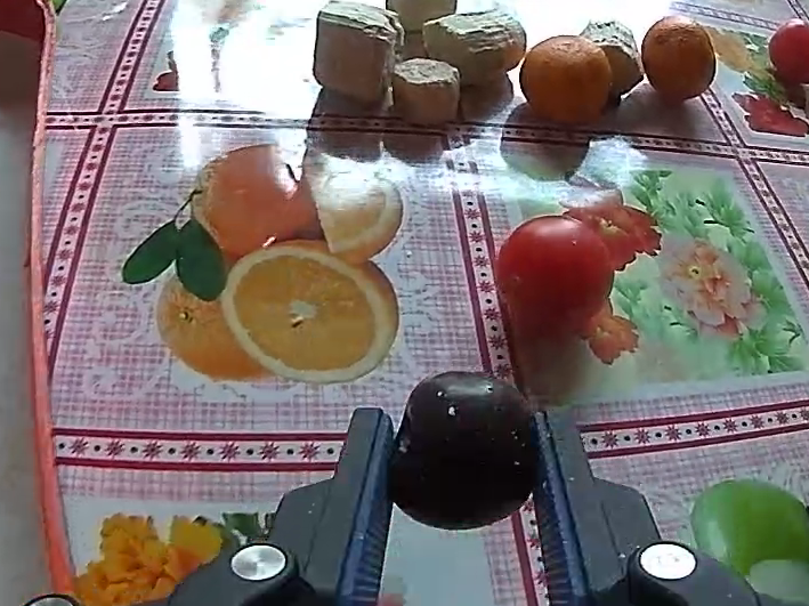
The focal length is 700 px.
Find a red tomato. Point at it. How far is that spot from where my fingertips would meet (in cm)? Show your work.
Where the fingertips would meet: at (457, 430), depth ~ 13.1 cm
Red tomato: at (553, 273), depth ~ 18.3 cm
Forward = object depth - fingertip depth = 18.3 - 13.1 = 5.2 cm
Right of the fingertips ~ 2.5 cm
Down from the fingertips ~ -2.8 cm
Distance = sqrt(forward**2 + right**2 + down**2) = sqrt(5.2**2 + 2.5**2 + (-2.8)**2) = 6.4 cm
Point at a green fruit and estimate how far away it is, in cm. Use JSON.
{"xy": [744, 520], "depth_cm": 16.5}
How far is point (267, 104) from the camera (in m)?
0.24
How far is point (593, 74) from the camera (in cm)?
25.1
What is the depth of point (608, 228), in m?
0.23
